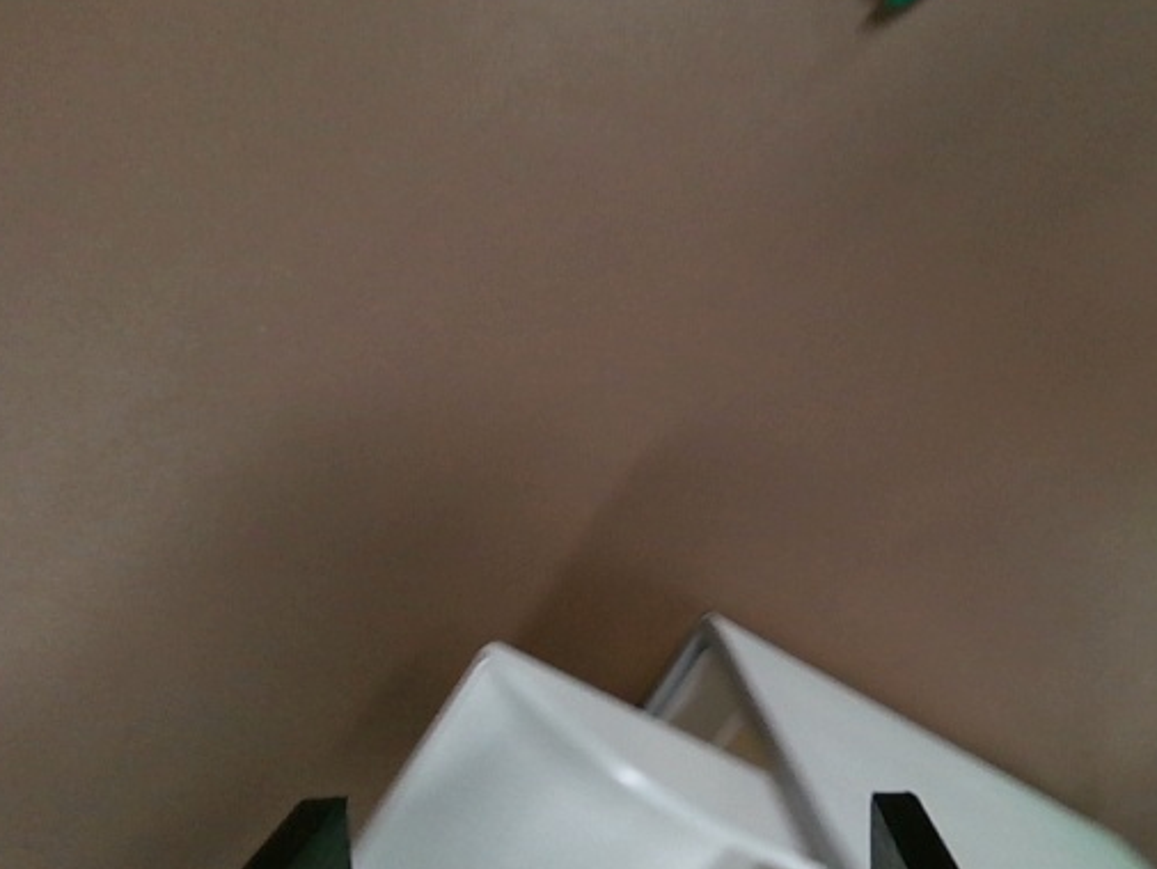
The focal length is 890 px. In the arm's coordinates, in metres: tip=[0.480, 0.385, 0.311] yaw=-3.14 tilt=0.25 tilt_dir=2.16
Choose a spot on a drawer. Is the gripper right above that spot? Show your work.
Drawer: pixel (594, 815)
Going straight down, the gripper lands at: (554, 411)
Gap right in the picture ≈ 0.004 m
Gap up in the picture ≈ -0.130 m
Picture right, in the arm's axes = (cos(yaw), sin(yaw)) = (cos(-3.14), sin(-3.14)) = (-1.000, -0.002)
Picture up, in the arm's axes = (-sin(yaw), cos(yaw)) = (0.002, -1.000)
Move = gap right × picture right + gap up × picture up = 0.004 × (-1.000, -0.002) + (-0.130) × (0.002, -1.000) = (-0.004, 0.130) m
New position = tip + move = (0.480, 0.385) + (-0.004, 0.130) = (0.476, 0.515) m
Distance to move = √((-0.004)² + 0.130²) = 0.130 m
Lined up (within 0.02 m)? 0.130 ≥ 0.02, so no
